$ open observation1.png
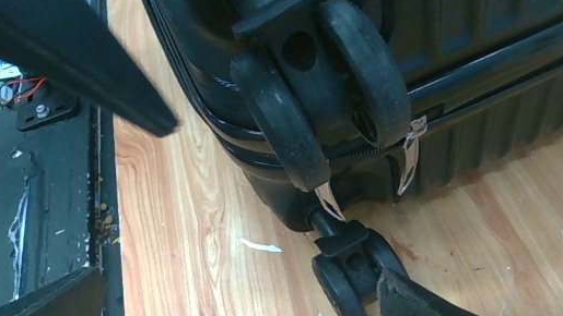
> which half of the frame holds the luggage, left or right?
right
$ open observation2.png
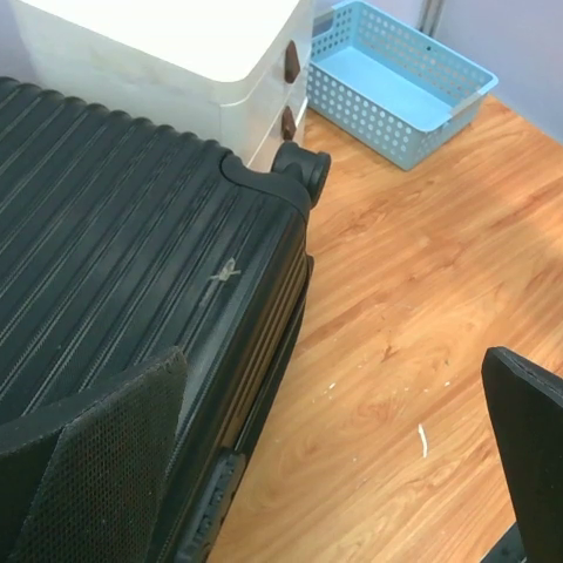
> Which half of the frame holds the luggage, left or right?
left
